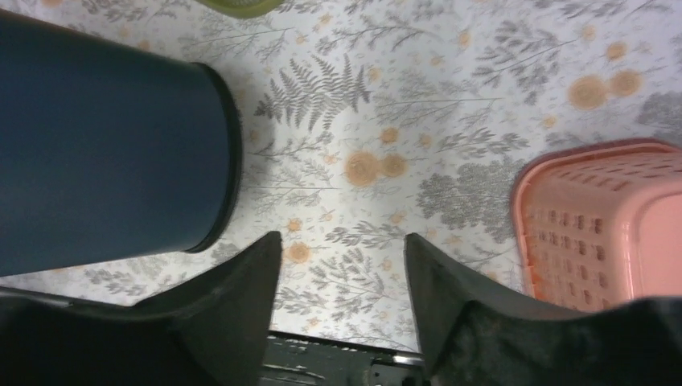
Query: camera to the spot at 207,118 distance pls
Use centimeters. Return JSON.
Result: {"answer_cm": 34.1}
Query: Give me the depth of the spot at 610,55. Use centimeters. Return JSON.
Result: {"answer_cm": 39.7}
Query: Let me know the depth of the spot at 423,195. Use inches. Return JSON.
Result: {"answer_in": 17.4}
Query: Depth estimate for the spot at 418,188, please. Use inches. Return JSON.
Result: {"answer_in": 17.4}
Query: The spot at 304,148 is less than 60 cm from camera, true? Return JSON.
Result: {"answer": true}
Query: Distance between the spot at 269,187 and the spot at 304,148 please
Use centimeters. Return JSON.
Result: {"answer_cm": 7.3}
